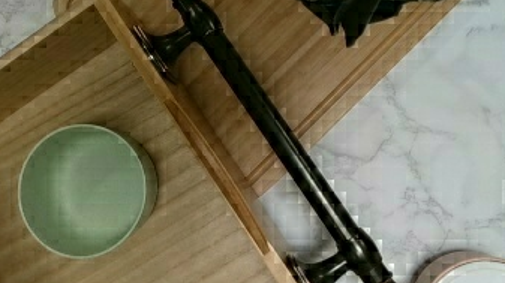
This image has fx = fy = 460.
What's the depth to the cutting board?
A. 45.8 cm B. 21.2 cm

A

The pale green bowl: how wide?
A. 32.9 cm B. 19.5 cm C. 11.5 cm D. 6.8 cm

C

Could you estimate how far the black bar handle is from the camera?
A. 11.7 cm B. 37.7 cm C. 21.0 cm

B

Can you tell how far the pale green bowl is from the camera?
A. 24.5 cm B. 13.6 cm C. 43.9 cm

C

